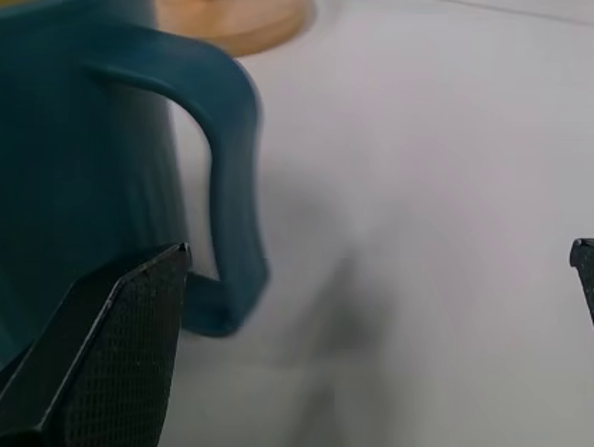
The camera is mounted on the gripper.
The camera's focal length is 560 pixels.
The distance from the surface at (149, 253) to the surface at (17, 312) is 1.7 inches.
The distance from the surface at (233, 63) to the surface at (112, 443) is 2.8 inches.
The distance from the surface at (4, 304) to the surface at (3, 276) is 0.4 inches.
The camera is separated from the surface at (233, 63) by 4.2 inches.
